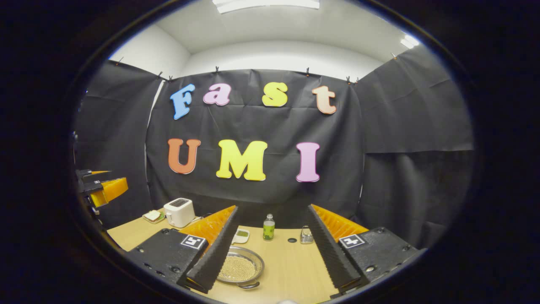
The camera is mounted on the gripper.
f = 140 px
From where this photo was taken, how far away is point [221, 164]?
927 mm
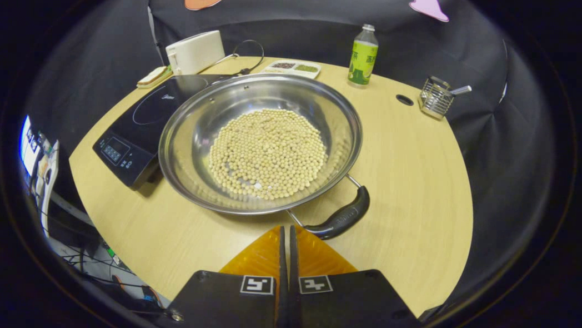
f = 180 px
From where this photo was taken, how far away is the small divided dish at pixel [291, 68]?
473 mm
